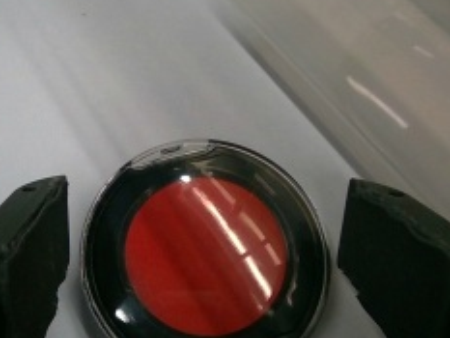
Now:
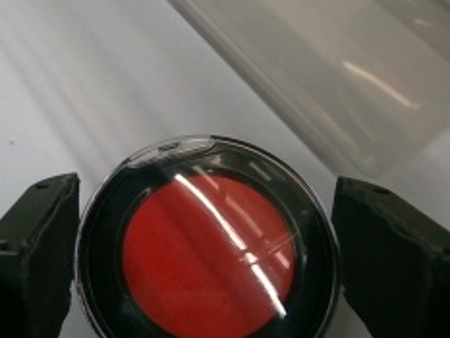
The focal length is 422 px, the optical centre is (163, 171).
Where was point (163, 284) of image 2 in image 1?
moved
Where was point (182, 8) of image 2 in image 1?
[256, 53]
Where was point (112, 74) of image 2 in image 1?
[178, 129]
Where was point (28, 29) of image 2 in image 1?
[80, 69]
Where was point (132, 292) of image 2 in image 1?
moved
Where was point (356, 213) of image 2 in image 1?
on the gripper
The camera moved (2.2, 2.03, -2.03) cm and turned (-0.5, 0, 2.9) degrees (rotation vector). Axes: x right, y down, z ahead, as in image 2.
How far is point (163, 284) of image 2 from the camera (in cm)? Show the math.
In image 1: it moved, so can't triangulate
Estimated depth ≈ 8.3 cm
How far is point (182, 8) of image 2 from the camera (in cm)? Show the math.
In image 1: (256, 53)
Lens distortion: small
Without the rotation = (256, 53) rotated by (0.5, 0, -2.9) degrees = (250, 44)
Disparity in x = 250 - 182 = 68 px
Pixels from centre = 250 - 163 = 87 px
Depth = (focal length × move right - pixels from centre × move ahead) / disparity = (422 × 2.2 - 87 × (-2.03)) / 68 = (928.4 - (-176.61)) / 68 = 1105.01 / 68 = 16.3 cm
